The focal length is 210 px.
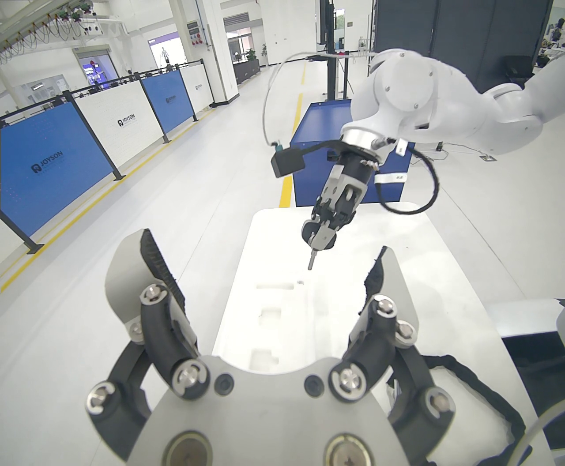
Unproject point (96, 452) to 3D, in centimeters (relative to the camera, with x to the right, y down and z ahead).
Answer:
(-74.6, 92.3, 78.4)

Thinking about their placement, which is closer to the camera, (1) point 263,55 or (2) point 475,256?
(2) point 475,256

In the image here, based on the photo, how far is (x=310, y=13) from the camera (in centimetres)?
565.8

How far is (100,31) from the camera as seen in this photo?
465.2 cm

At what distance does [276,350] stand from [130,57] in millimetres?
8374

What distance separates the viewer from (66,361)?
111.0 cm

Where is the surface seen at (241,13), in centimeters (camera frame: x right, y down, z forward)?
(-84.4, -658.2, 580.9)

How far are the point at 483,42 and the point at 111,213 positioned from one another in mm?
5534

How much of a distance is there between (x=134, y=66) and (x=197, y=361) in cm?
835.9

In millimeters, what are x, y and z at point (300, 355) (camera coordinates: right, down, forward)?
(59, 228, 401)

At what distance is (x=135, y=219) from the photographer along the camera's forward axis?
2.11 metres

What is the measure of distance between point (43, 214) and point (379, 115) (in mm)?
3212

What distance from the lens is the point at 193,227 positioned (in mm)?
1857

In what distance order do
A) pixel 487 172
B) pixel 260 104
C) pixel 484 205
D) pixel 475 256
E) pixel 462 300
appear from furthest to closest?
pixel 260 104 > pixel 487 172 > pixel 484 205 > pixel 475 256 > pixel 462 300

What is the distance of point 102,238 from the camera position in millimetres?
1952

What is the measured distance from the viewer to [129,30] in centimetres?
506.8

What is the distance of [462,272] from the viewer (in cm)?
51.0

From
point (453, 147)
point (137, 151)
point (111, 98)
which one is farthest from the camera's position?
point (137, 151)

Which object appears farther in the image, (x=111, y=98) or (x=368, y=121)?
(x=111, y=98)

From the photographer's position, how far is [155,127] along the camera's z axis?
12.077 ft

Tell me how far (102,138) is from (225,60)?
13.329 feet

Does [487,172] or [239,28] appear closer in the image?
[487,172]

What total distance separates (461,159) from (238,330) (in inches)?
106.70
